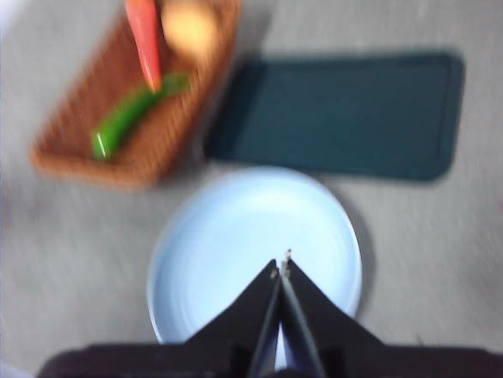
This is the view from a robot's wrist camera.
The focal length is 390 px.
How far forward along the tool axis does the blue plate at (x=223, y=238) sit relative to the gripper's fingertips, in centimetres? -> 25.0 centimetres
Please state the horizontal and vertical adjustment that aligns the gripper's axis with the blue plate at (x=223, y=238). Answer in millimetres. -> 59 millimetres left and 115 millimetres down
